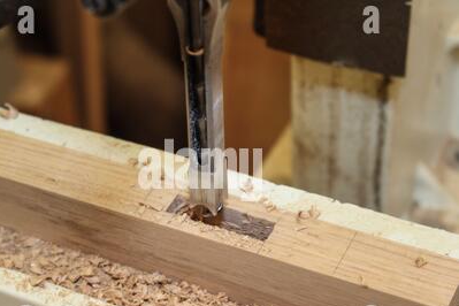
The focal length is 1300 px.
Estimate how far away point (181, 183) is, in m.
0.56
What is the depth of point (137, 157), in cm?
57.7
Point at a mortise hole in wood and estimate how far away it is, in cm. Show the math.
Position in the image: (227, 220)
Endpoints: (169, 205), (272, 231)
Size in pixels = √((272 − 169)² + (231 − 205)²) = 106 px
True size ≈ 4.4 cm
Distance = focal length × true size ÷ size in pixels = 1300 × 4.4 ÷ 106 = 54.0 cm
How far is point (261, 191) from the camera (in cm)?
55.9
